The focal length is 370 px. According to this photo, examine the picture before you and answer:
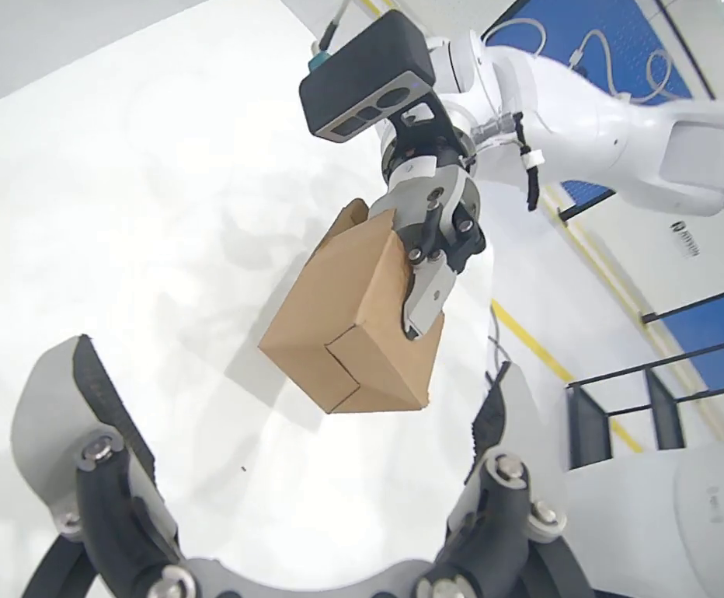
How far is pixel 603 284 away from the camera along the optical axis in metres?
3.259

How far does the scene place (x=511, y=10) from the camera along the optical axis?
2467 millimetres

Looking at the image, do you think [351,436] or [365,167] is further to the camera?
[365,167]

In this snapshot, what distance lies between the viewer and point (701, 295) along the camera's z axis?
3201mm

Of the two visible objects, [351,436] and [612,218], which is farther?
[612,218]

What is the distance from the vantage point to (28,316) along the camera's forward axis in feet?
0.673

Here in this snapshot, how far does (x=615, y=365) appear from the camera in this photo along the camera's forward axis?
273.3 centimetres

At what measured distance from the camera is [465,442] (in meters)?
0.467

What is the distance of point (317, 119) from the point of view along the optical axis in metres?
0.214

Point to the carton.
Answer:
(339, 318)

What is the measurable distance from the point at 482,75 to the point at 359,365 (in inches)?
9.97

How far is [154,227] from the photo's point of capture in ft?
0.965

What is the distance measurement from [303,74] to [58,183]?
1.297ft

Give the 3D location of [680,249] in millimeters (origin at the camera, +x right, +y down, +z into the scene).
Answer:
(2446, -379, 3108)

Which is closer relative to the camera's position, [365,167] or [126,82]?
[126,82]

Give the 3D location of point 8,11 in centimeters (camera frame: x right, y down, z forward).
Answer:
(-96.2, -81.2, 91.4)

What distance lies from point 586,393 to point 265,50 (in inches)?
91.16

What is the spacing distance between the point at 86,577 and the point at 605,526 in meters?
0.589
